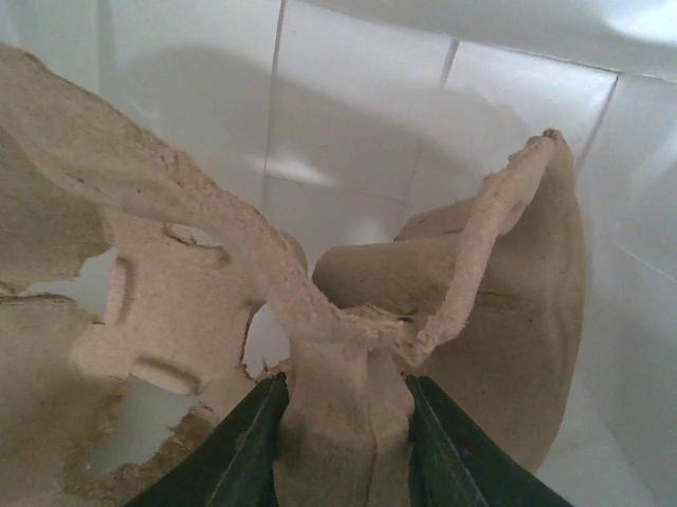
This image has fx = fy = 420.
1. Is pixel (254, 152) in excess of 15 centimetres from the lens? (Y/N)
Y.
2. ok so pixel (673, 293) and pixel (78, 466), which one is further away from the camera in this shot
Pixel (673, 293).
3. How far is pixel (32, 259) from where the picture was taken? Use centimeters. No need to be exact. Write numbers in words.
Twelve centimetres.
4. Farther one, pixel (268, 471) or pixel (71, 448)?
Pixel (71, 448).
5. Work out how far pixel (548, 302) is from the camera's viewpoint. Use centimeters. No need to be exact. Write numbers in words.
Fourteen centimetres.
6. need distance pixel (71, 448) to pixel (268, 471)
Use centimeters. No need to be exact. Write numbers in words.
Eight centimetres.
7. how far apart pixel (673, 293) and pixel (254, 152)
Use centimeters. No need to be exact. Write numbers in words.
Twenty-two centimetres.
